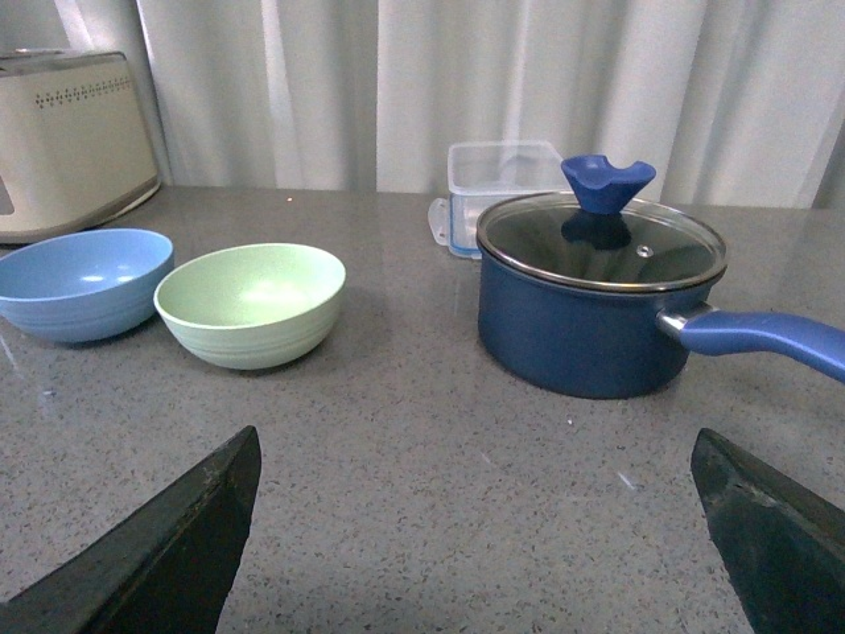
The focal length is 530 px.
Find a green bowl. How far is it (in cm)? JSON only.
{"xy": [251, 307], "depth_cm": 44.3}
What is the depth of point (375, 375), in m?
0.384
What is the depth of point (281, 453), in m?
0.316
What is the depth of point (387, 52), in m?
0.661
